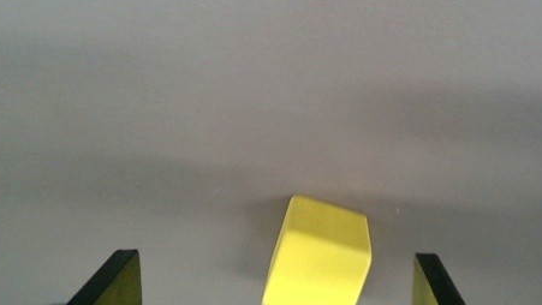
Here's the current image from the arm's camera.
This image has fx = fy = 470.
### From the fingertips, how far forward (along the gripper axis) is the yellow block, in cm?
approximately 8.0 cm

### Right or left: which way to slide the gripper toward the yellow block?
right

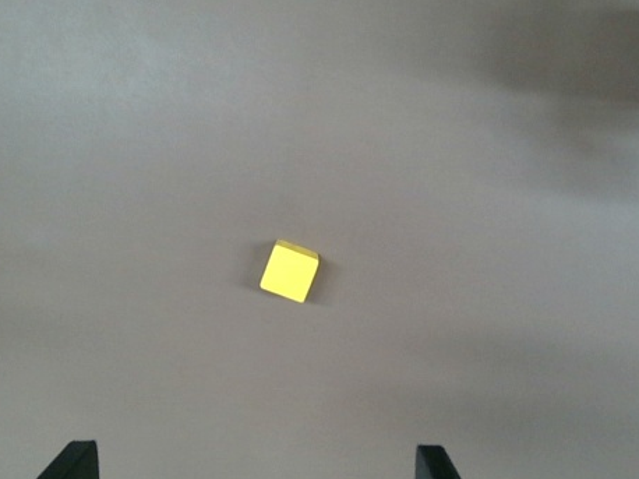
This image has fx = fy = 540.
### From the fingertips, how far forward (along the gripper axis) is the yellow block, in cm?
approximately 40.6 cm

